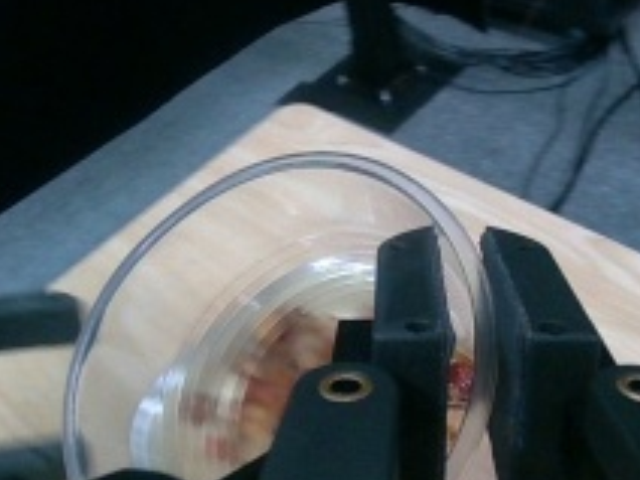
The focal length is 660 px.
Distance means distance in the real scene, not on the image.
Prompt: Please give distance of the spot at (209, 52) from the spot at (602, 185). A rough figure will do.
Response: 91 centimeters

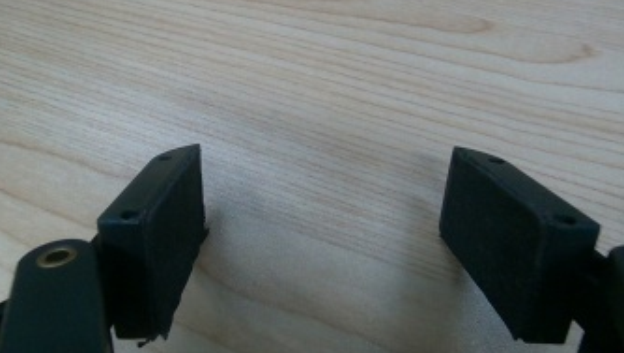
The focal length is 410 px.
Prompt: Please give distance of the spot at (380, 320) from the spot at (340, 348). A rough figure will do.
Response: 1 centimeter

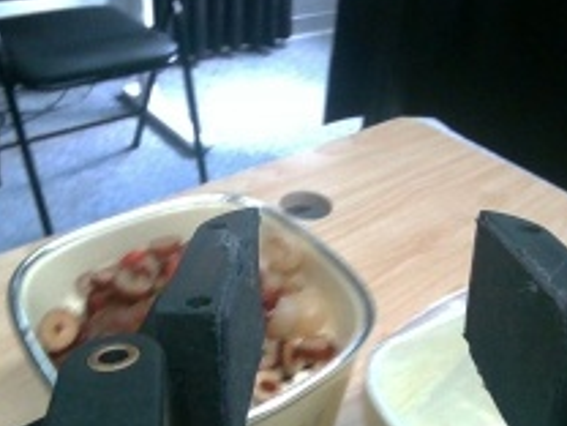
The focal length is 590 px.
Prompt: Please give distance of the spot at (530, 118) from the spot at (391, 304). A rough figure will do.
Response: 122 centimeters

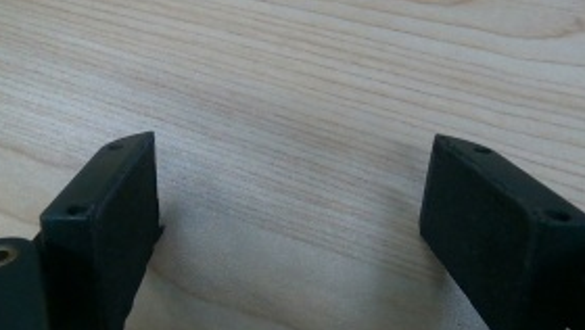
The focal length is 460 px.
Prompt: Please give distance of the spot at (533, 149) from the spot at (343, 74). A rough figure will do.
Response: 5 centimeters

